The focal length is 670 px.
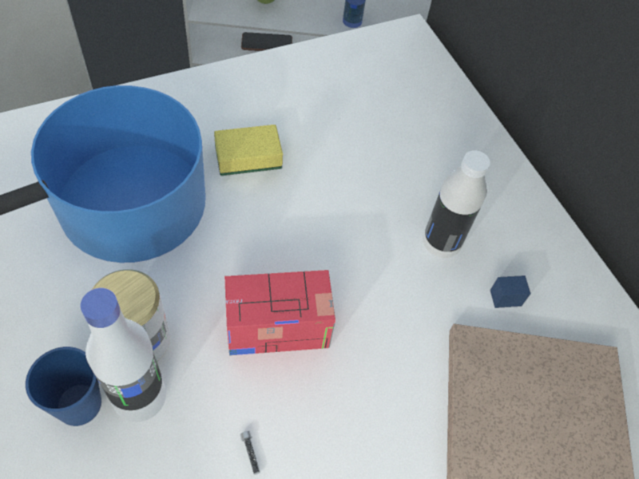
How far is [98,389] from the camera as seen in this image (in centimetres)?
71.5

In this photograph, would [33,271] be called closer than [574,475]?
No

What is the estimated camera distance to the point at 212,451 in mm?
734

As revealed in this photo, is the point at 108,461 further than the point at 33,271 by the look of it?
No

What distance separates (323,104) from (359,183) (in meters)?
0.15

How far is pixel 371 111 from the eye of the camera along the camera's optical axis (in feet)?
3.36

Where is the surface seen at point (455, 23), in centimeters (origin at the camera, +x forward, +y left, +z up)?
(111.3, -22.6, 35.9)

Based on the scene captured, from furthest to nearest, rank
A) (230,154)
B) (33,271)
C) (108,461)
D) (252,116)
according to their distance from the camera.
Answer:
(252,116), (230,154), (33,271), (108,461)

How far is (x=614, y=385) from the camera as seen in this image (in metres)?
0.79

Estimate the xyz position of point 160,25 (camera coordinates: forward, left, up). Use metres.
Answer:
(2.409, 0.573, 0.771)

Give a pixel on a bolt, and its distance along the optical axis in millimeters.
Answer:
(250, 451), 728 millimeters

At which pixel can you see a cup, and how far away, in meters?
(65, 385), 0.747 meters

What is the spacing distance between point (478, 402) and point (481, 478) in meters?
0.08

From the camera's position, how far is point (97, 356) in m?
0.61

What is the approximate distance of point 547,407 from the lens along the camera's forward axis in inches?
30.17

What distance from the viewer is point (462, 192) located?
0.78 metres

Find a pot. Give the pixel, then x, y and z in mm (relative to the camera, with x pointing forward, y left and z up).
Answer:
(118,172), at (921, 276, 92)

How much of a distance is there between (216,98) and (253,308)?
0.41m

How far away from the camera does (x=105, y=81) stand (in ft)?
7.35

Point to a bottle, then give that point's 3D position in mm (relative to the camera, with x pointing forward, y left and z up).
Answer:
[122, 358], at (618, 182, -110)

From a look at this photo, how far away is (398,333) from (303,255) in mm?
160
